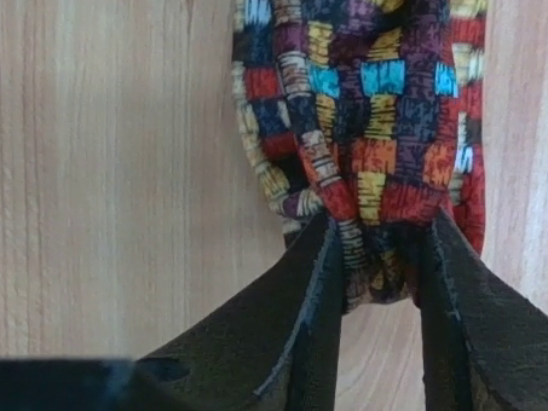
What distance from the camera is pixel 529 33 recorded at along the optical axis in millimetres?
161

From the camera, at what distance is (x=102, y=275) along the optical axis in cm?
18.2

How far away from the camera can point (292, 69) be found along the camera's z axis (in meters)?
0.14

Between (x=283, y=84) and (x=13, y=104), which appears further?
(x=13, y=104)

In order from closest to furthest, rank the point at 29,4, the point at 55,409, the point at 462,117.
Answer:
1. the point at 55,409
2. the point at 462,117
3. the point at 29,4

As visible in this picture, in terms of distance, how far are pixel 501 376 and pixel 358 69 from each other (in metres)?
0.08

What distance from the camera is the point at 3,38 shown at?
6.72 inches

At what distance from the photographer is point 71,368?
37mm

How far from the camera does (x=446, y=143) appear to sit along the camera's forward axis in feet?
0.44

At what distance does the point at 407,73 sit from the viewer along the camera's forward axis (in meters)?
0.14

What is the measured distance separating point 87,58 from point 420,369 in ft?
0.33

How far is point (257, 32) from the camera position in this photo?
149 millimetres

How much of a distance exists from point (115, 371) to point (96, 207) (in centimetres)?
14.5

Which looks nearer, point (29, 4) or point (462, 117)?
point (462, 117)

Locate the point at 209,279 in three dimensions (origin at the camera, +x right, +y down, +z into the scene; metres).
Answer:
(-0.013, 0.016, 0.180)

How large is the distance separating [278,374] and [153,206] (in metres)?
0.11

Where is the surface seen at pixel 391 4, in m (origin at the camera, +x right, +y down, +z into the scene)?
(0.022, -0.037, 0.141)

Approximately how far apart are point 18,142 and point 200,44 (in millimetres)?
44

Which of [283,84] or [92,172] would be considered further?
[92,172]

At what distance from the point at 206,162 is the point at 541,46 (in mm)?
77

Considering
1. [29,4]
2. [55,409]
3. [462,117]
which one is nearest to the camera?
[55,409]

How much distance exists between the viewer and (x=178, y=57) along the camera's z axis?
16.8 cm

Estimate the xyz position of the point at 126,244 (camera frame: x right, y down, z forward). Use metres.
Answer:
(-0.031, 0.008, 0.180)
